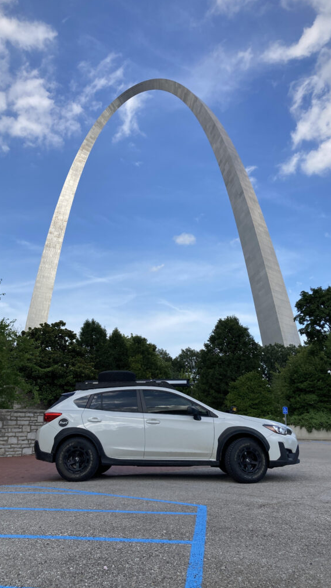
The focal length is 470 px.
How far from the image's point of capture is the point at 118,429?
7641 mm

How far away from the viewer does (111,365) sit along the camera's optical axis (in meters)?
62.1

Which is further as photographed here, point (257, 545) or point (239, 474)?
point (239, 474)

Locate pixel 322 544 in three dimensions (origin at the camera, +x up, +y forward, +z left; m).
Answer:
(-1.93, 3.60, -1.21)

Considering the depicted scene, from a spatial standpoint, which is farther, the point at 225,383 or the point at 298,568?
the point at 225,383

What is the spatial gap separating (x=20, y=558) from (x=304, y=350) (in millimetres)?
30711

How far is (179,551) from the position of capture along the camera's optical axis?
3.35 metres

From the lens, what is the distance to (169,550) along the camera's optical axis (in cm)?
338

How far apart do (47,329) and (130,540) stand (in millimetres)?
44673

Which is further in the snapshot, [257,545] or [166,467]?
[166,467]

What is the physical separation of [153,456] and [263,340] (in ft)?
131

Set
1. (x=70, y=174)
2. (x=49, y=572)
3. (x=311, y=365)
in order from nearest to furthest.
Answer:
1. (x=49, y=572)
2. (x=311, y=365)
3. (x=70, y=174)

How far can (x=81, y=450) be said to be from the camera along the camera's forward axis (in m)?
7.64

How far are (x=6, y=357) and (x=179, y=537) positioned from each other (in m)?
13.1

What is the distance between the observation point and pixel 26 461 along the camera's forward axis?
472 inches

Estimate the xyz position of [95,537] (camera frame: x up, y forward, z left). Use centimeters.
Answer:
(-193, 370, 56)

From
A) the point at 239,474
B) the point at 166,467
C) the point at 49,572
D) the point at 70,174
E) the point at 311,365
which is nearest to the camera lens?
the point at 49,572

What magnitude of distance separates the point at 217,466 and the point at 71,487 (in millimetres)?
2334

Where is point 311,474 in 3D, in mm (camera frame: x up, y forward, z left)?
(-3304, 8551, -2669)

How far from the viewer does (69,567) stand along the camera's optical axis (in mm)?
2986

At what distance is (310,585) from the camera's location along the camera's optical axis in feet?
9.01

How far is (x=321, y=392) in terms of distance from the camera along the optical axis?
29.8 m

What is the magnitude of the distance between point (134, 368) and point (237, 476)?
184 ft
